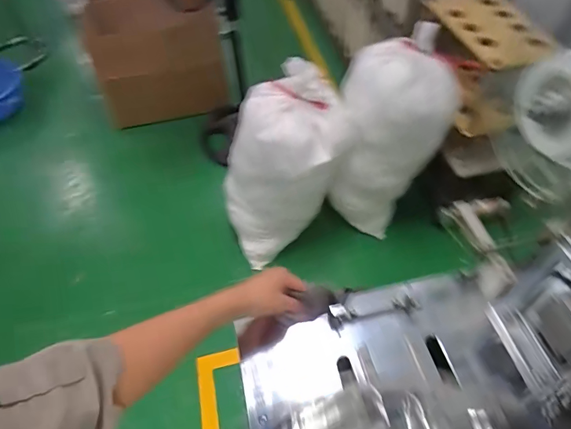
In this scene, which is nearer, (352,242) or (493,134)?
(493,134)

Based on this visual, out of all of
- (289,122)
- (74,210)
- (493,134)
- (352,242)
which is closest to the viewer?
(289,122)

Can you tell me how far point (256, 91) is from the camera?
133.1cm

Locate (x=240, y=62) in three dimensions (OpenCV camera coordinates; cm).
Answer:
(-27.1, -91.6, 244.7)

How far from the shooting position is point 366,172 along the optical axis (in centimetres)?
141.8

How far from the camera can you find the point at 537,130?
0.542m

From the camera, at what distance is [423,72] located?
127.7cm

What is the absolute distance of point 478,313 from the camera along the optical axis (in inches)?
25.66

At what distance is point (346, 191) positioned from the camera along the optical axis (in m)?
1.468

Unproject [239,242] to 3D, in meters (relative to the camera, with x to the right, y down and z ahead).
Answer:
(-0.189, 0.115, 1.662)

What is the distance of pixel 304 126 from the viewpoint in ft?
4.106

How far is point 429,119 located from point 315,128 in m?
0.391

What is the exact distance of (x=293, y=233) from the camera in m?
1.579

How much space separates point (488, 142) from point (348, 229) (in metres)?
0.584

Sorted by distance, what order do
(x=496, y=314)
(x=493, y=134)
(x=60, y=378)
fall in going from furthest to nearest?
(x=493, y=134), (x=496, y=314), (x=60, y=378)

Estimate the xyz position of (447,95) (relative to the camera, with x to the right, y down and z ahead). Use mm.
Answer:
(520, -381, 1301)

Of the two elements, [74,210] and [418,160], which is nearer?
[418,160]

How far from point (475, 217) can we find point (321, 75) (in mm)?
766

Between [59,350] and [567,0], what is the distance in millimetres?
1774

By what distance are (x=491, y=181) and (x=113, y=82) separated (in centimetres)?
212.2

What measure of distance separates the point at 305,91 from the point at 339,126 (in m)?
0.162

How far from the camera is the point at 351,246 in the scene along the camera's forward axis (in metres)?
1.651

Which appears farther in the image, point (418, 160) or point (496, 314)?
point (418, 160)
